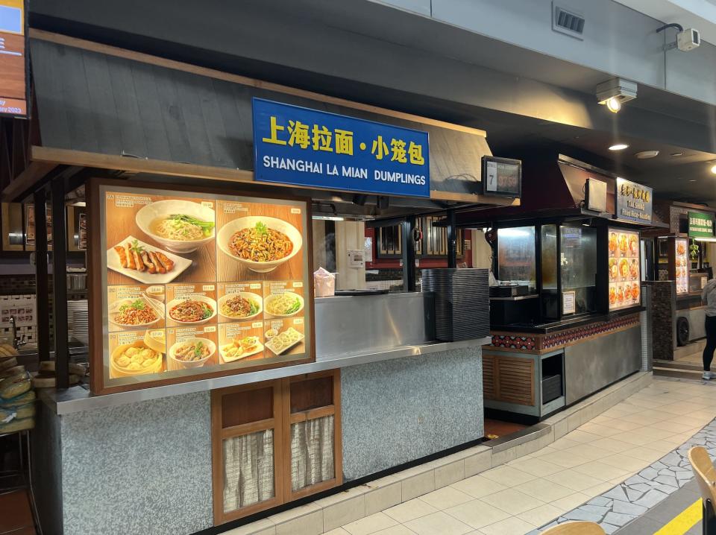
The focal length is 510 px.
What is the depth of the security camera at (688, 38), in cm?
500.4
